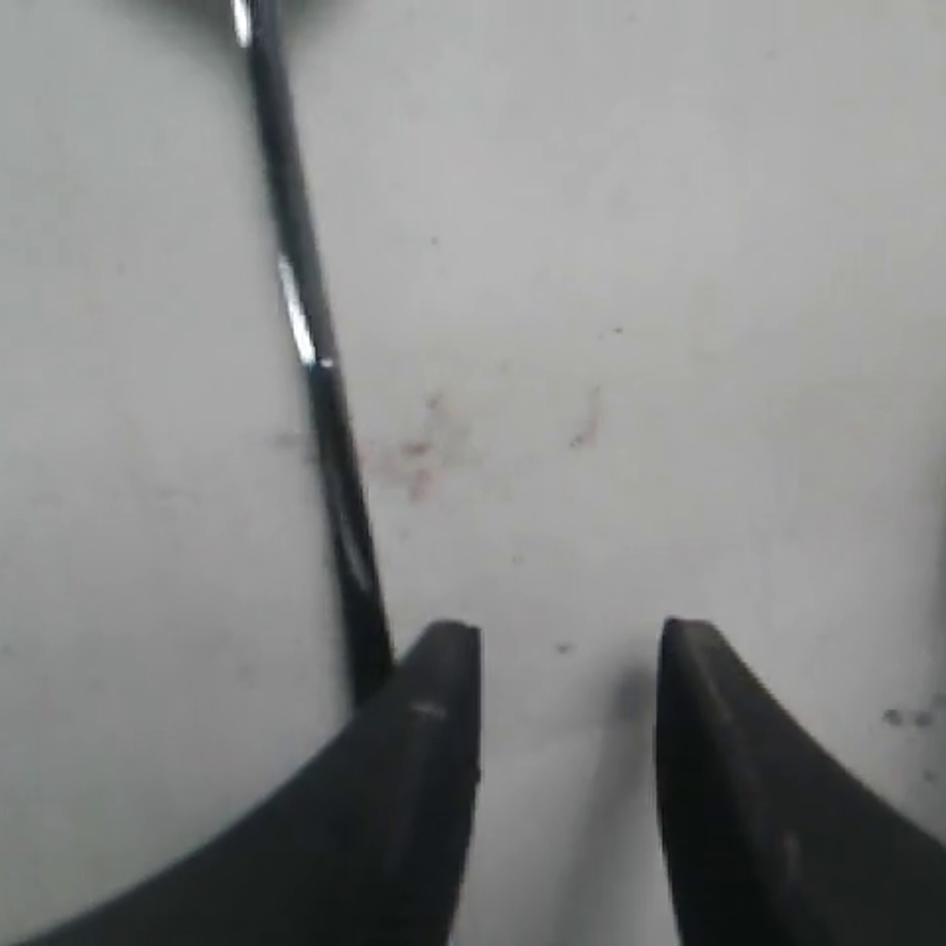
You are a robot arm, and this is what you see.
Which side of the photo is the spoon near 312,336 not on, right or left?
right
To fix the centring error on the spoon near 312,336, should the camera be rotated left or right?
left
